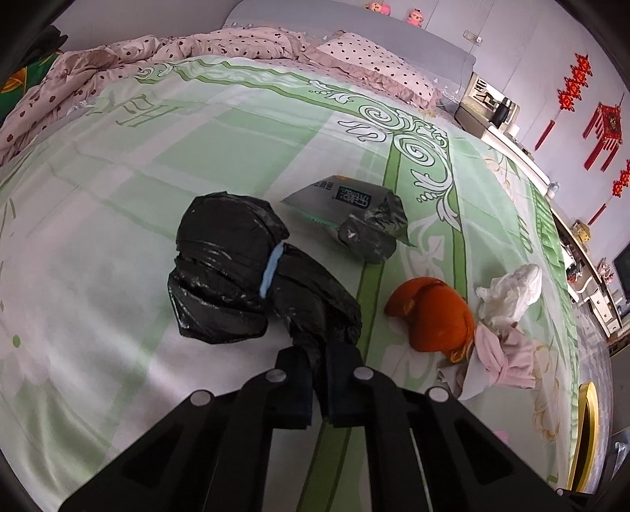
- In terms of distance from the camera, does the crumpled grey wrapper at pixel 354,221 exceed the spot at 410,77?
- no
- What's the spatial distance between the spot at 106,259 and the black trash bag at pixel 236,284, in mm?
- Straight line: 106 mm.
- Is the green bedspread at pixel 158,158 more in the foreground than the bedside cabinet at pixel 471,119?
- yes
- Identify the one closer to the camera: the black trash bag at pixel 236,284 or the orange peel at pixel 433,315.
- The black trash bag is nearer the lens.
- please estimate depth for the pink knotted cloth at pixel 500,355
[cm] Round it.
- Roughly 12 cm from the viewpoint.
